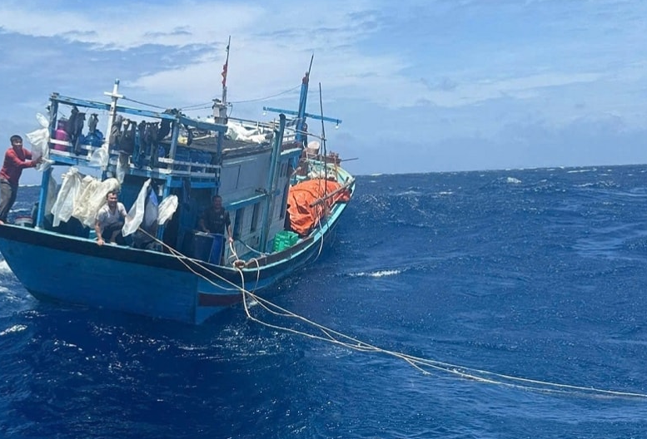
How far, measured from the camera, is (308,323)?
15.1m

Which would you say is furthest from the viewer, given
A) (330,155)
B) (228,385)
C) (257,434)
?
(330,155)

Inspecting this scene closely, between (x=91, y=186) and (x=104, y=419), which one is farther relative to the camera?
(x=91, y=186)

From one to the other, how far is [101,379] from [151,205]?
380 cm

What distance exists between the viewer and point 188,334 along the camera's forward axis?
13980 millimetres

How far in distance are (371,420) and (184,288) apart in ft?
17.5

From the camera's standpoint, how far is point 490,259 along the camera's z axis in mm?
22888

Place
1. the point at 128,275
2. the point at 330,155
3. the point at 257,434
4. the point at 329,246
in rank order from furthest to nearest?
the point at 330,155
the point at 329,246
the point at 128,275
the point at 257,434

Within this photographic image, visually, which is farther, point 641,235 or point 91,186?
point 641,235

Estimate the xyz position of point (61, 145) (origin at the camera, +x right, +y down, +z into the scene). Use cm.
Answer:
(-545, -155, 1412)

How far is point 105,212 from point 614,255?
17518 mm

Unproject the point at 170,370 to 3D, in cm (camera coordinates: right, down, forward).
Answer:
(-268, 264, 1196)

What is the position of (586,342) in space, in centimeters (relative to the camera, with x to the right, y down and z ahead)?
(520, 243, 1399)

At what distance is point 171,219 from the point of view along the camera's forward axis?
15052 mm

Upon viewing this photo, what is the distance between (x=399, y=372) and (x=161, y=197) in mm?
6057

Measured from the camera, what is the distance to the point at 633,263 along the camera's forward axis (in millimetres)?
22505

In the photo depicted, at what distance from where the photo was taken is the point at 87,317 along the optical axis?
14434mm

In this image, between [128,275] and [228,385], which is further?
[128,275]

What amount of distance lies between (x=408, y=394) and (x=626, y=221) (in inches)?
995

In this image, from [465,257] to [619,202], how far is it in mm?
22447

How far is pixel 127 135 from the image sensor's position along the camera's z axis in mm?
14150

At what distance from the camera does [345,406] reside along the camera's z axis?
10.6 meters

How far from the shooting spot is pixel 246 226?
17.8m
